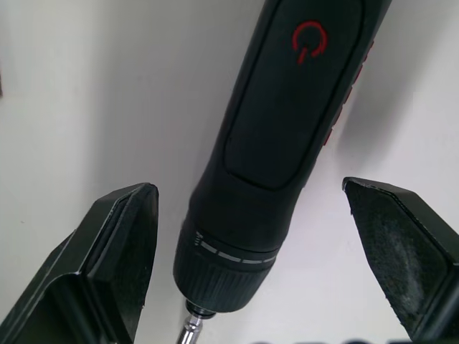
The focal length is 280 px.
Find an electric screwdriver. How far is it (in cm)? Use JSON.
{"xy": [310, 46], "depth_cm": 8.0}
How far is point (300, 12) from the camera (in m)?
0.077
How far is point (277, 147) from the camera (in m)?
0.088
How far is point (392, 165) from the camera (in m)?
0.112
